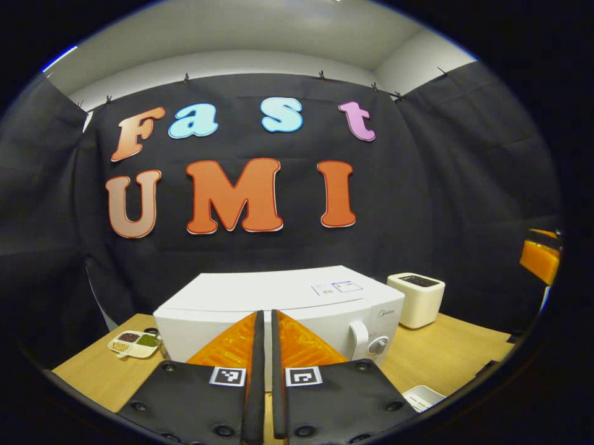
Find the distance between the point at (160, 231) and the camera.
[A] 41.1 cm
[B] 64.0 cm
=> [B]
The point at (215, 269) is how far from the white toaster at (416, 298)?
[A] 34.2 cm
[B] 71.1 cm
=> [B]
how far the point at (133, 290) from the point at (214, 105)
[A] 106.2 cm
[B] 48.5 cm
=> [A]
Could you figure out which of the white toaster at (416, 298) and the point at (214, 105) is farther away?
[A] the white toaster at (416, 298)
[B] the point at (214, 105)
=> [B]
